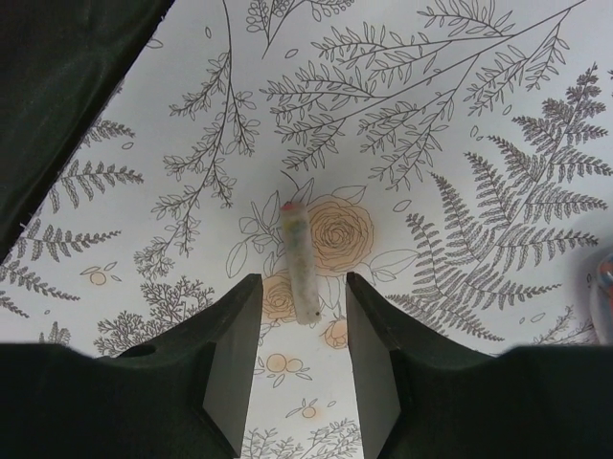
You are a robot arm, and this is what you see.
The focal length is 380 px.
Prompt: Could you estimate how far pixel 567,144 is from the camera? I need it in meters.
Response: 0.18m

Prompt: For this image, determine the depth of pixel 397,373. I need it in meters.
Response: 0.06m

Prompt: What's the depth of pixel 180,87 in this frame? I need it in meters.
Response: 0.15m

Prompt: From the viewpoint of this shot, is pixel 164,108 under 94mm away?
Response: no

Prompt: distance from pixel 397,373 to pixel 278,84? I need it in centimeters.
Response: 13cm

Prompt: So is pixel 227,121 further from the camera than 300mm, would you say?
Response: no

